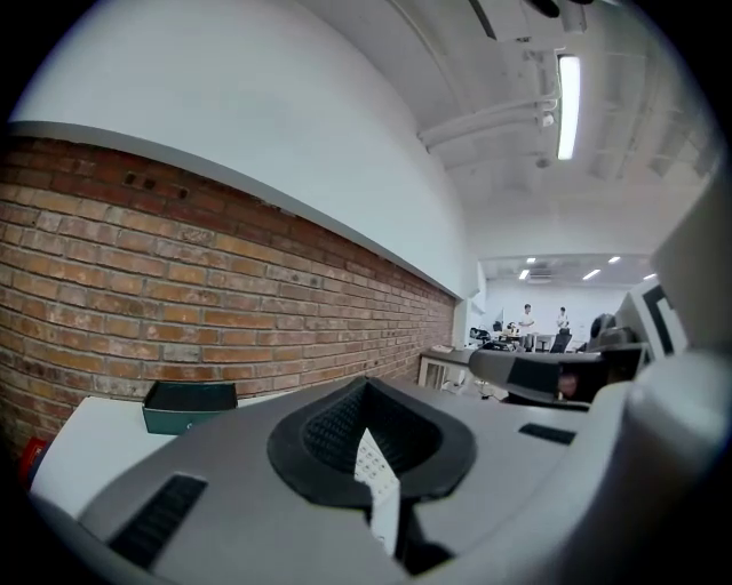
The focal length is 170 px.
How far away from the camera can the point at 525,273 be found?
5.115 metres

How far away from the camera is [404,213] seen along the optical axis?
1049 millimetres

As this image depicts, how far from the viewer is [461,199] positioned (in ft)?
8.852

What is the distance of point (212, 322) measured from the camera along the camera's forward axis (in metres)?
0.426

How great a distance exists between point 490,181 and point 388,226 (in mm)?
2655

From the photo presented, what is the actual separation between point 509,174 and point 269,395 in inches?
142.47

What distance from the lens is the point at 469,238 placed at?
8.936 feet

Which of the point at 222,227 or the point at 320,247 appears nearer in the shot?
the point at 222,227

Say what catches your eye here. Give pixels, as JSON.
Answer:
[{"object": "dark green box", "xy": [189, 406]}]

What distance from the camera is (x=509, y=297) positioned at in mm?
5554

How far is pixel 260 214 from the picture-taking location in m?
0.538

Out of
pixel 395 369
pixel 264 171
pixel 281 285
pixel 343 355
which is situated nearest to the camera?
pixel 264 171

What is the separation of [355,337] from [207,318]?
668 mm

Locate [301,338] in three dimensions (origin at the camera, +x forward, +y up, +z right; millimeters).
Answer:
(669, -192, -263)

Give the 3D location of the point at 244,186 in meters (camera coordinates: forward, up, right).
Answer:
(0.423, 0.327, -0.377)

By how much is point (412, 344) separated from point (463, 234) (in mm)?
2282

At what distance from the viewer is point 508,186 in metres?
2.154

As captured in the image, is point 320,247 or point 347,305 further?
point 347,305
